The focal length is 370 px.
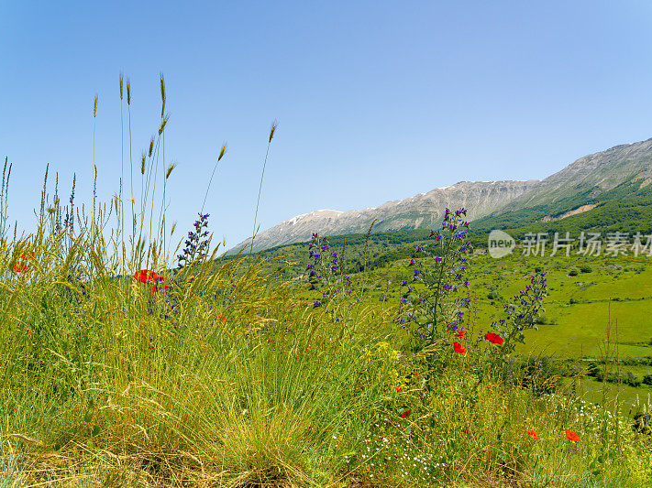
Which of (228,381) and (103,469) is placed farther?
(228,381)

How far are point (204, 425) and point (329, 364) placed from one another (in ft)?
2.93

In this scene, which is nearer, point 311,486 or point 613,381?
point 311,486

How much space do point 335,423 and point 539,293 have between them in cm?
398

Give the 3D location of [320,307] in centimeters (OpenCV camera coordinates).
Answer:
(-5, 63, 364)

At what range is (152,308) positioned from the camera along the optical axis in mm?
2550

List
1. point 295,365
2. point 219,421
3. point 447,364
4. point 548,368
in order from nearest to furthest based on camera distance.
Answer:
point 219,421, point 295,365, point 447,364, point 548,368

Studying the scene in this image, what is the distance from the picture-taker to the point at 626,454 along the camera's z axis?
2920 mm

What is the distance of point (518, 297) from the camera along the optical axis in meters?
5.29

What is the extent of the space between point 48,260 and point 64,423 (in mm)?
1342

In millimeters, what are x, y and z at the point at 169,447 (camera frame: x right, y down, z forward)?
(-870, 1134, 2034)

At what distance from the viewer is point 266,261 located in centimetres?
332

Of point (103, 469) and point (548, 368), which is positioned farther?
point (548, 368)

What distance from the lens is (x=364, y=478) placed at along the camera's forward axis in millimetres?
2225

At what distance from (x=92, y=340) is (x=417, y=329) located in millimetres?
4011

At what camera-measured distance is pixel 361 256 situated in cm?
389

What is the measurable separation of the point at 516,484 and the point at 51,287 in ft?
11.4

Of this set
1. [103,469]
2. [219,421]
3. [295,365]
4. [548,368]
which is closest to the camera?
[103,469]

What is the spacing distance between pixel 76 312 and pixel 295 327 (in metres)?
1.75

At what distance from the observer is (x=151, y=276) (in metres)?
2.60

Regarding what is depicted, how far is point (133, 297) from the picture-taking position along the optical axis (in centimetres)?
256

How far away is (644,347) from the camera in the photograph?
251 feet

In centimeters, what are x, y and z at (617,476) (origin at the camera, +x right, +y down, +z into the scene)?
(205, 164, 259)
